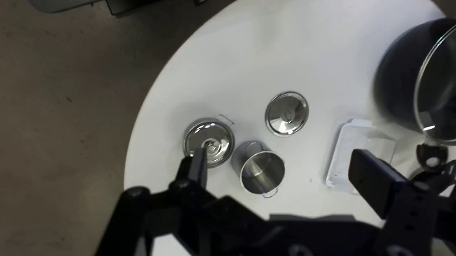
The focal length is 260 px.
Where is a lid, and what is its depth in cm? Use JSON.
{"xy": [287, 110], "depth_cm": 53.3}
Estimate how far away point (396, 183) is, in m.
0.124
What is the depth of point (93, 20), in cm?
106.8
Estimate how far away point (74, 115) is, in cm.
116.4
